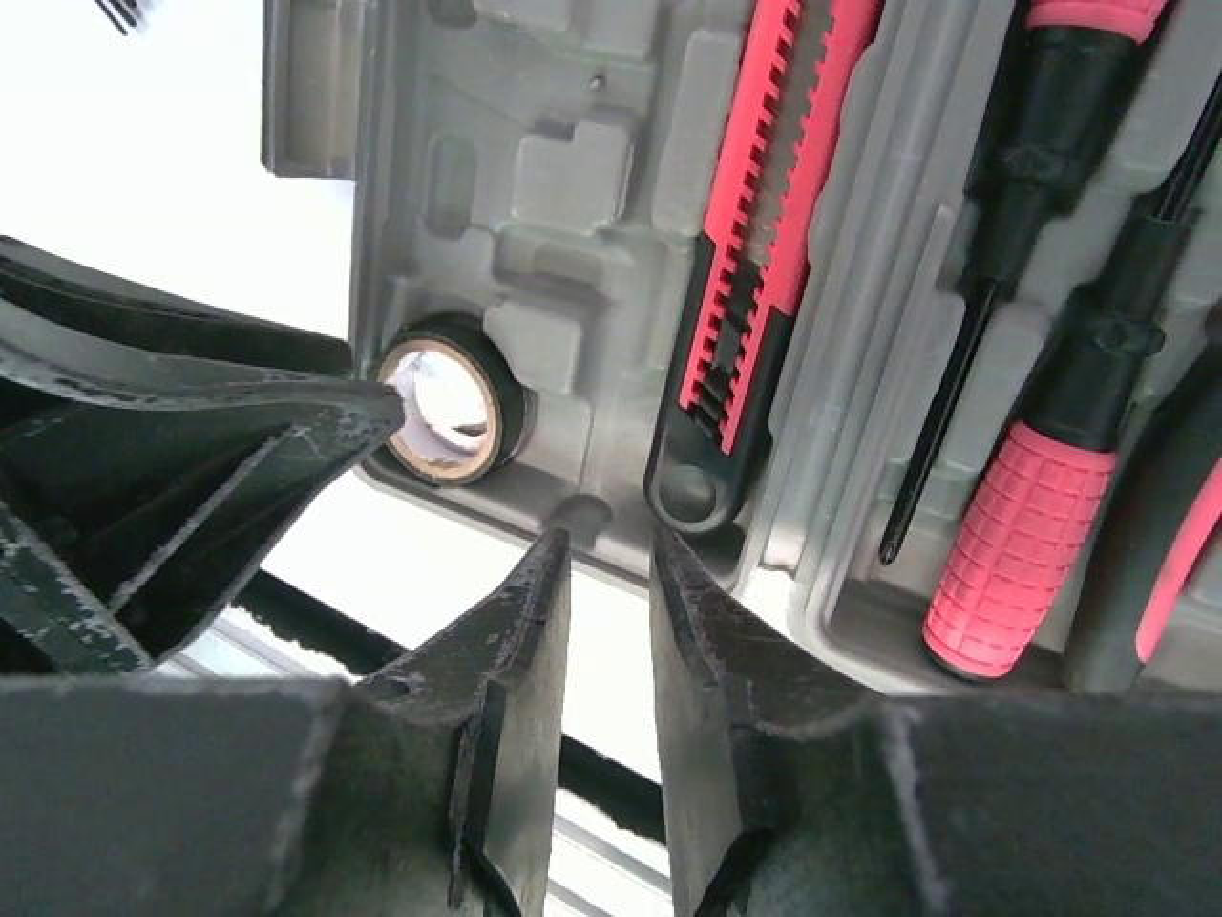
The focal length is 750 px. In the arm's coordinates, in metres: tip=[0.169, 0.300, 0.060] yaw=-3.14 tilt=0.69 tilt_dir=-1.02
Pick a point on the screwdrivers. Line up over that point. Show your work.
Screwdrivers: at (1012, 554)
Going straight down, the gripper lands at: (664, 487)
Gap right in the picture ~ 0.075 m
Gap up in the picture ~ -0.001 m
Picture right, in the arm's axes = (cos(yaw), sin(yaw)) = (cos(-3.14), sin(-3.14)) = (-1.000, -0.002)
Picture up, in the arm's axes = (-sin(yaw), cos(yaw)) = (0.002, -1.000)
Move = gap right * picture right + gap up * picture up = 0.075 * (-1.000, -0.002) + (-0.001) * (0.002, -1.000) = (-0.075, 0.001) m
New position = tip + move = (0.169, 0.300) + (-0.075, 0.001) = (0.094, 0.301) m
Length of the move = sqrt((-0.075)**2 + 0.001**2) = 0.075 m
Already lined up (within 0.02 m)? 0.075 >= 0.02, so no
